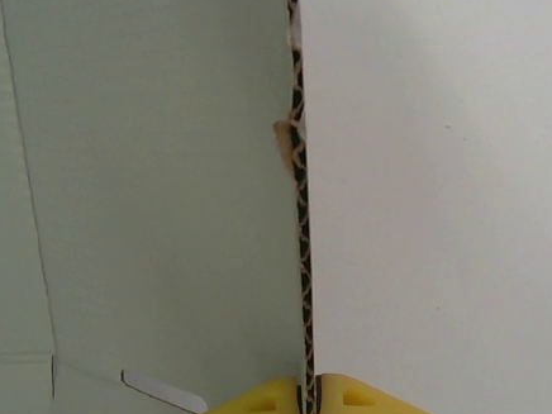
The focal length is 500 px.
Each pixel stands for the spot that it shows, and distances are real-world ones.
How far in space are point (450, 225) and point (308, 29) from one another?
121 millimetres

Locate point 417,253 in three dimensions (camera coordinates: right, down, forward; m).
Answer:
(0.069, 0.023, 0.237)

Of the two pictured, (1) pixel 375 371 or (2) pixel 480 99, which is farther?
(2) pixel 480 99

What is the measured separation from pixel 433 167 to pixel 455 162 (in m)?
0.014

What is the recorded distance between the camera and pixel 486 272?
24.6cm

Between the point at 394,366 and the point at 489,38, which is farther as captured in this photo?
the point at 489,38

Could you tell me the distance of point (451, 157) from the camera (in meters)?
0.254

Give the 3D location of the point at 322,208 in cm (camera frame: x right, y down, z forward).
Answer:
(2.2, 0.1, 22.8)

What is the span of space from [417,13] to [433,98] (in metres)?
0.049

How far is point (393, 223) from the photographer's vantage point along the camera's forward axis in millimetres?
237

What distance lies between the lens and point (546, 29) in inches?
11.61

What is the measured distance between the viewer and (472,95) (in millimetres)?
267

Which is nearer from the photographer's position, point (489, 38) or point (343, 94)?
point (343, 94)

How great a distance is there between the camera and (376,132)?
0.245 meters

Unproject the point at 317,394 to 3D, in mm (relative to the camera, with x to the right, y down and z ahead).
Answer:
(7, 31, 80)

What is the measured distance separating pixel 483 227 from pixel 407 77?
88 mm

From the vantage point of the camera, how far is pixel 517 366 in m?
0.240

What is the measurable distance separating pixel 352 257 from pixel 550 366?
0.404 ft

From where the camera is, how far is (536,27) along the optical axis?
0.293m

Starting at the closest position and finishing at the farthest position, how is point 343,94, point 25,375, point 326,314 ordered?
point 25,375, point 326,314, point 343,94

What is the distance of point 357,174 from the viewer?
0.237 meters

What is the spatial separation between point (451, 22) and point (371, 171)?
10.7 cm

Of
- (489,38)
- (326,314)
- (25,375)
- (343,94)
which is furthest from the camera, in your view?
(489,38)
